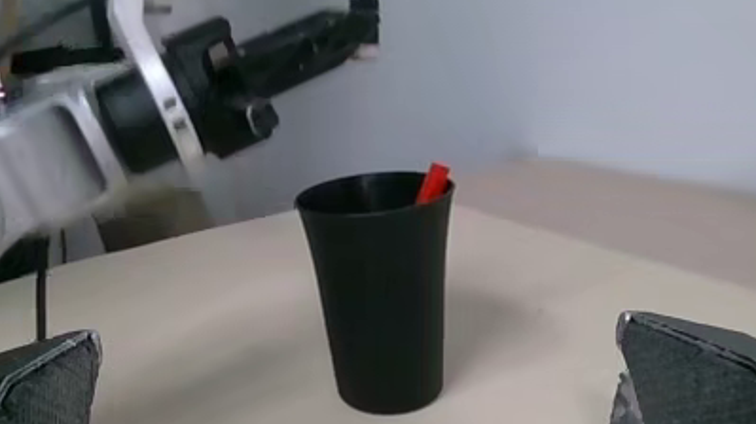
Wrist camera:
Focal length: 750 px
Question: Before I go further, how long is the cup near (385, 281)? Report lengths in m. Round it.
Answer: 0.13 metres.

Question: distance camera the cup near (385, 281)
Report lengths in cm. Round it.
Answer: 37 centimetres.

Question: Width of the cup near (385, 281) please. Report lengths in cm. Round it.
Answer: 6 centimetres.

